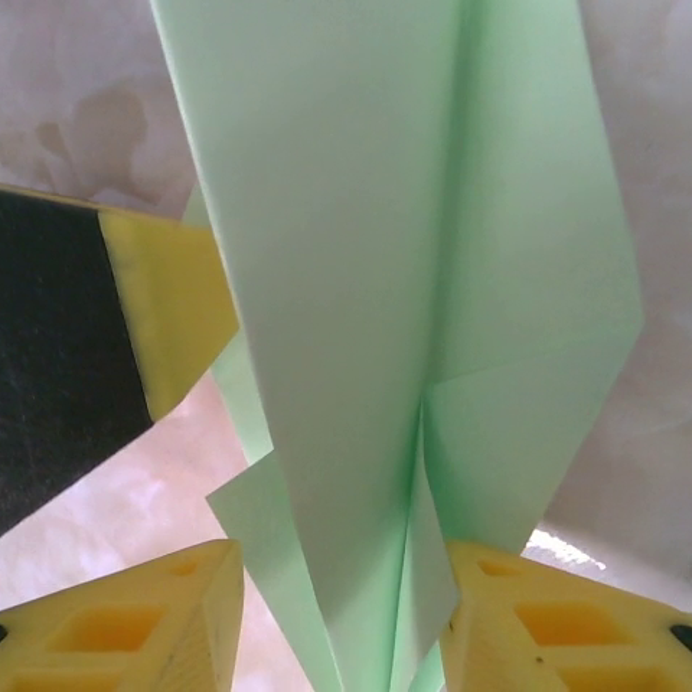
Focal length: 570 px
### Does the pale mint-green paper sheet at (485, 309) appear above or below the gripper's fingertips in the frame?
Above.

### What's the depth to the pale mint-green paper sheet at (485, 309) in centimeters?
Approximately 9.9cm.

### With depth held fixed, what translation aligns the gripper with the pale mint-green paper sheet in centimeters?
Right by 2.6cm and up by 3.6cm.

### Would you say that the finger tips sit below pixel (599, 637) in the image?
No.

